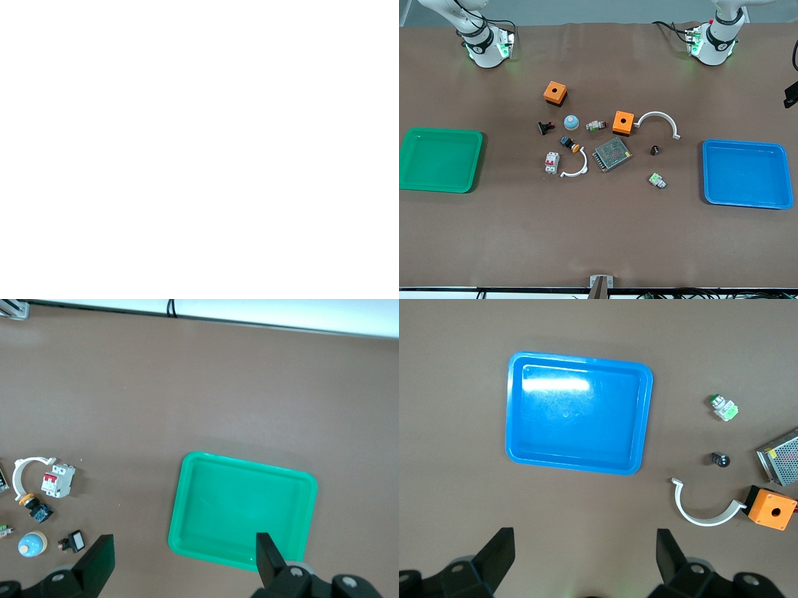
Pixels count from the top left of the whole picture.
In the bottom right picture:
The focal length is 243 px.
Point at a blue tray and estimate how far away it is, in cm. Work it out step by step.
Position in the image: (518, 418)
Edge pixels: (507, 405), (647, 421)
Span in the image = sqrt((647 - 507)^2 + (421 - 405)^2) = 141 px
Real span: about 33.5 cm
Distance = focal length * real span / span in the image = 243 * 33.5 / 141 = 57.7 cm
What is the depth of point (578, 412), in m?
0.593
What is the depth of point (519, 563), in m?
0.681
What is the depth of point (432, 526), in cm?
66.8
